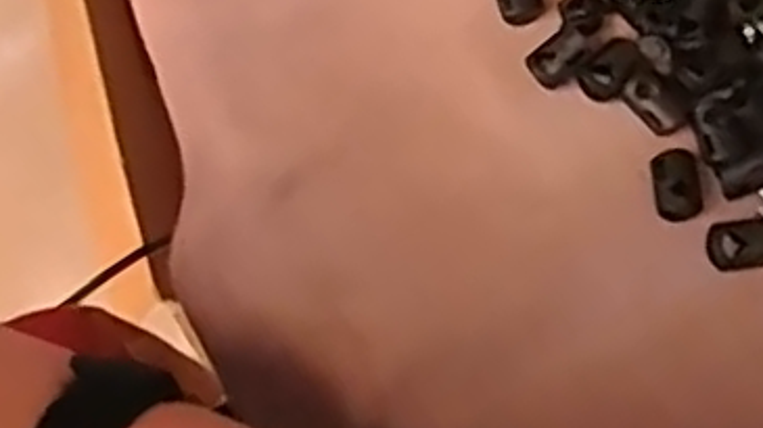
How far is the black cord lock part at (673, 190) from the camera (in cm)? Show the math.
Endpoints: (677, 148), (677, 222)
Actual size ≈ 2.2 cm
Size in pixels = 222 - 148 = 74 px
Focal length ≈ 1170 px
Depth = focal length × actual size / size in pixels = 1170 × 2.2 / 74 = 34.8 cm
